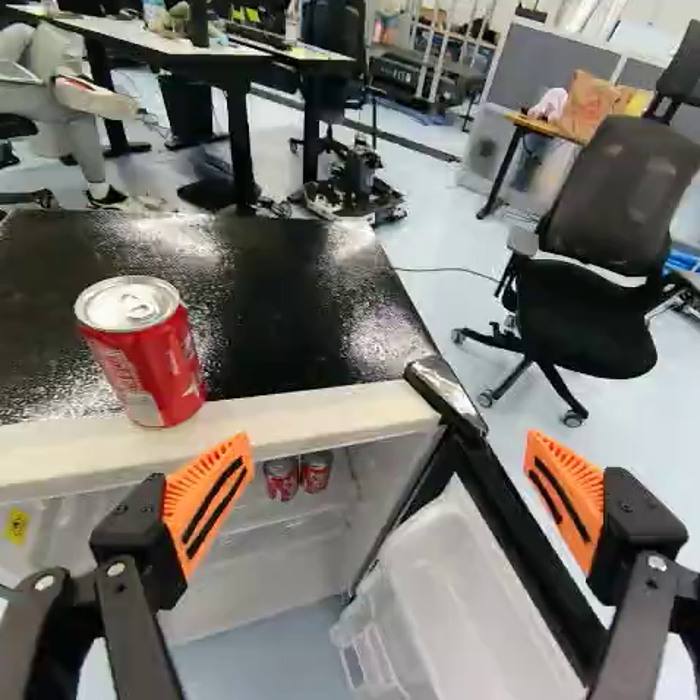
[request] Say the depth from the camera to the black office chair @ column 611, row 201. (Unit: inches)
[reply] It's about 46.1 inches away.
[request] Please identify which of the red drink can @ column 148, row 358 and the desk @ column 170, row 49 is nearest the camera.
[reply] The red drink can is the nearer one.
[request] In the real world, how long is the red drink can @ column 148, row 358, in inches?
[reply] Best guess, 4.4 inches.
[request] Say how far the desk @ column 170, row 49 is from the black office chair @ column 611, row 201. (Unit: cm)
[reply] The distance is about 170.7 centimetres.
